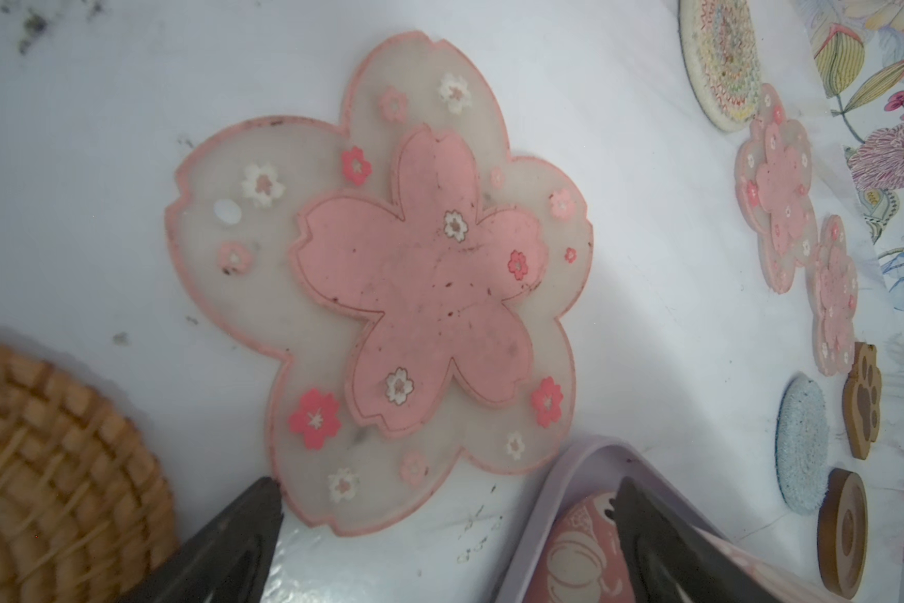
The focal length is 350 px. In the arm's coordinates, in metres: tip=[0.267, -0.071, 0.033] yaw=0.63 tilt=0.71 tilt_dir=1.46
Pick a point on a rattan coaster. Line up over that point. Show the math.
Rattan coaster: at (37, 484)
Where the gripper would land: (403, 466)
Gap right in the picture ~ -0.084 m
Gap up in the picture ~ 0.015 m, after correcting for the viewing angle (in raw pixels, the point is below the landing spot)
Picture right, in the arm's axes = (cos(yaw), sin(yaw)) = (cos(0.63), sin(0.63)) = (0.808, 0.589)
Picture up, in the arm's axes = (-sin(yaw), cos(yaw)) = (-0.589, 0.808)
Move = gap right * picture right + gap up * picture up = -0.084 * (0.808, 0.589) + 0.015 * (-0.589, 0.808) = (-0.077, -0.037) m
Target = tip + move = (0.267, -0.071) + (-0.077, -0.037) = (0.190, -0.108) m
Distance to move = sqrt((-0.077)**2 + (-0.037)**2) = 0.085 m
Lined up before moving (within 0.02 m)? 0.085 >= 0.02, so no
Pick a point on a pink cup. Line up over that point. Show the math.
Pink cup: at (574, 564)
Where the gripper would land: (403, 466)
Gap right in the picture ~ 0.056 m
Gap up in the picture ~ -0.036 m
Picture right, in the arm's axes = (cos(yaw), sin(yaw)) = (cos(0.63), sin(0.63)) = (0.808, 0.589)
Picture up, in the arm's axes = (-sin(yaw), cos(yaw)) = (-0.589, 0.808)
Move = gap right * picture right + gap up * picture up = 0.056 * (0.808, 0.589) + (-0.036) * (-0.589, 0.808) = (0.066, 0.004) m
Target = tip + move = (0.267, -0.071) + (0.066, 0.004) = (0.333, -0.067) m
Distance to move = sqrt(0.066**2 + 0.004**2) = 0.066 m
Lined up before moving (within 0.02 m)? 0.066 >= 0.02, so no
